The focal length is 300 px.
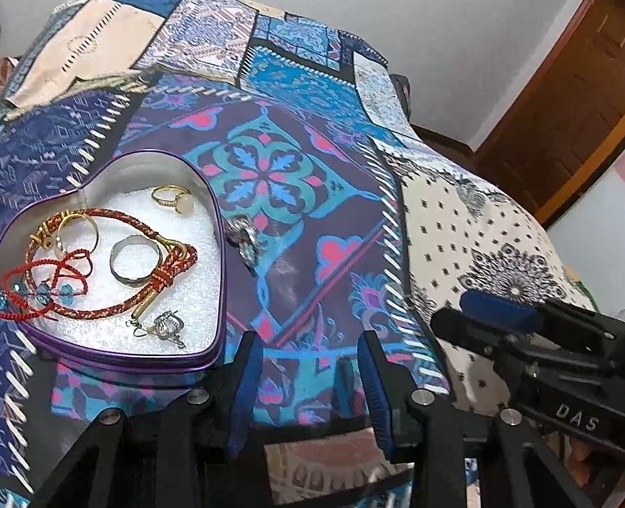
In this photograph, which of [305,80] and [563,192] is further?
[563,192]

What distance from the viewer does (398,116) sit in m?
0.553

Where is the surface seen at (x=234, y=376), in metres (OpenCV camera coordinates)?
(-0.023, 0.037, 0.083)

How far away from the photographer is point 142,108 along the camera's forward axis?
0.552 ft

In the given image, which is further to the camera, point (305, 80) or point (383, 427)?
point (305, 80)

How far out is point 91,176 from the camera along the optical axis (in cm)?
12.9

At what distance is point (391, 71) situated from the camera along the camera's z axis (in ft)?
4.517

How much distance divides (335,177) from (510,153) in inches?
79.34

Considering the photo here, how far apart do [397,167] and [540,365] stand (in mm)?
192

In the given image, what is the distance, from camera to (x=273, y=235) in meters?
0.161

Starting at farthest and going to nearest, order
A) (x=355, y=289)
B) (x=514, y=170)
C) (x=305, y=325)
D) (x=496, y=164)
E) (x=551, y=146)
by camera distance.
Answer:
1. (x=496, y=164)
2. (x=514, y=170)
3. (x=551, y=146)
4. (x=355, y=289)
5. (x=305, y=325)

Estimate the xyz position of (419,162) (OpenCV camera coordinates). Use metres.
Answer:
(0.109, -0.094, 0.285)

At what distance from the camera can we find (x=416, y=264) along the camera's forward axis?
20.6 centimetres

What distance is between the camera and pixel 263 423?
0.106 meters

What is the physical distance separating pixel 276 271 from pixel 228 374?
74 mm

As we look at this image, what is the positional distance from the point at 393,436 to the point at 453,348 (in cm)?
13.6

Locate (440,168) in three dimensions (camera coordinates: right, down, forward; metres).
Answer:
(0.138, -0.093, 0.296)

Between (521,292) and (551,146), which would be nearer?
(521,292)

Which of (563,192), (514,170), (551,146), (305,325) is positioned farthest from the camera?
(514,170)

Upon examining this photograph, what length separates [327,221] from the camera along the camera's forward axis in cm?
17.9

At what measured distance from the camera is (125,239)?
100 mm

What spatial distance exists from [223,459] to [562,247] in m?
1.273

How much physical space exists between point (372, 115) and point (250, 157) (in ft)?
1.312
